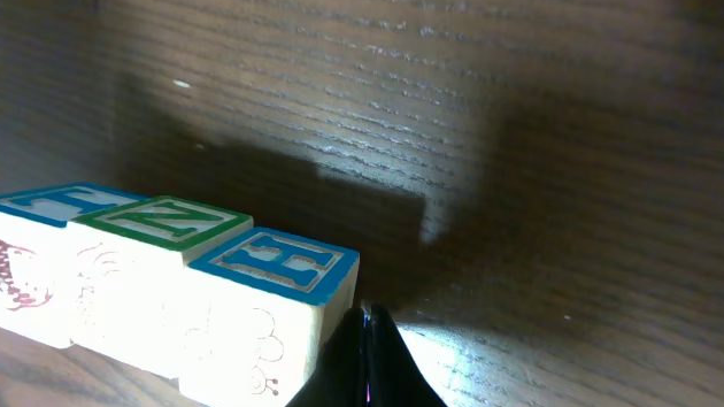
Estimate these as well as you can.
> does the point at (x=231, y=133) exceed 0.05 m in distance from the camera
yes
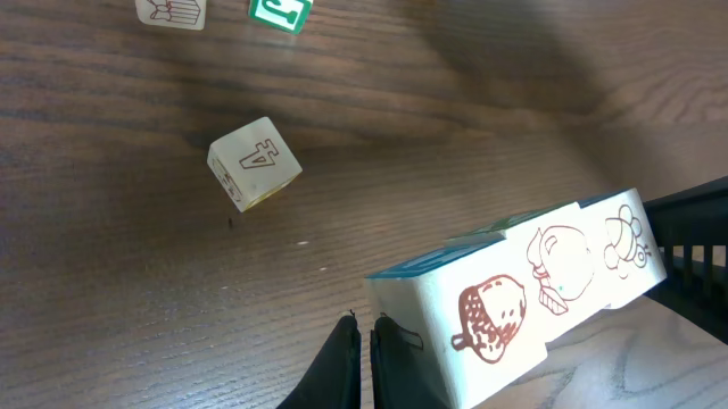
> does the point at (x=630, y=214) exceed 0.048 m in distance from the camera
yes
